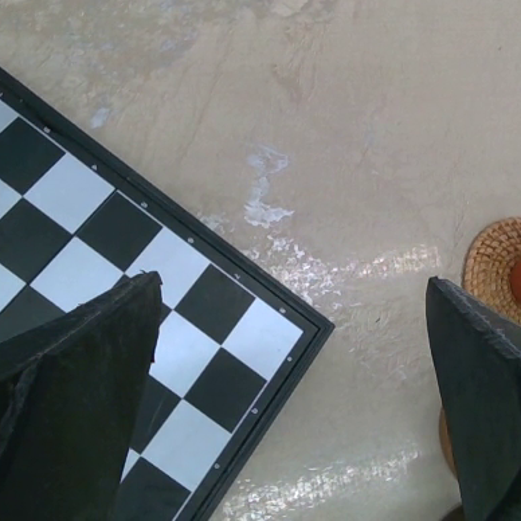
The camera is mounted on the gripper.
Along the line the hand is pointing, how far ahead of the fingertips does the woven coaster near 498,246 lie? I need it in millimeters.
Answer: 155 millimeters more.
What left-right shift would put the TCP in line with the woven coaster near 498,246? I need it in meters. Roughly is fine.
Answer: Close to 0.14 meters right.
